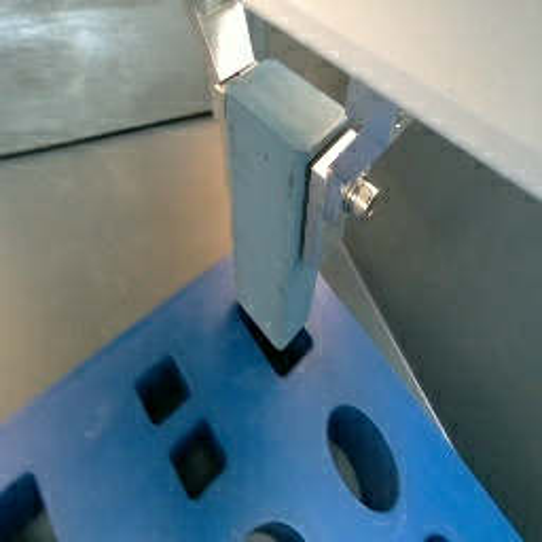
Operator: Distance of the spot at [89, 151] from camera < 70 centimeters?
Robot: yep
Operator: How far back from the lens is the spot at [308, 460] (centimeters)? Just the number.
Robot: 16.9
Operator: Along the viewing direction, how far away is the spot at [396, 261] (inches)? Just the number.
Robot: 10.4
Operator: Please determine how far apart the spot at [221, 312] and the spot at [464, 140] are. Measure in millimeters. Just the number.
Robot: 151
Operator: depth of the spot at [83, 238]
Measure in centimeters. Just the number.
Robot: 26.2
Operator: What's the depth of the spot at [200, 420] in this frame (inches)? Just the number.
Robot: 6.7
